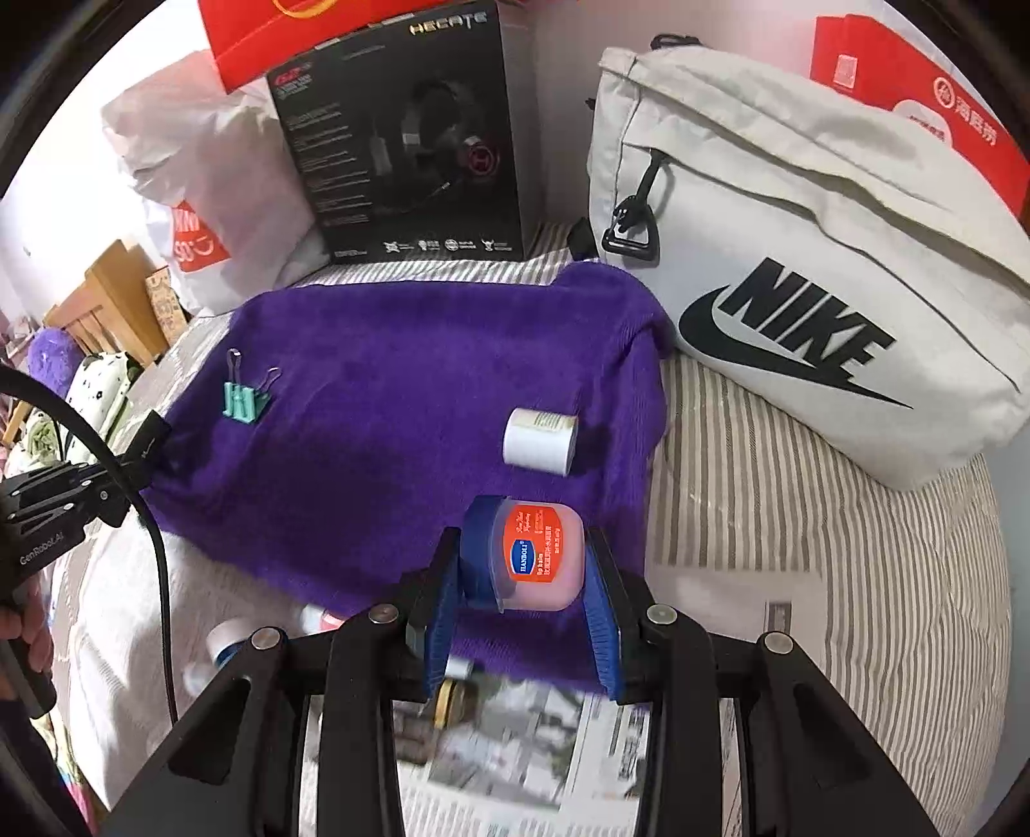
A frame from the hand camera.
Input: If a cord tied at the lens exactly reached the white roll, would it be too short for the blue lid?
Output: No
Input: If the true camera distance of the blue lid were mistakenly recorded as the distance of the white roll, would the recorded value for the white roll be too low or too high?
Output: Too low
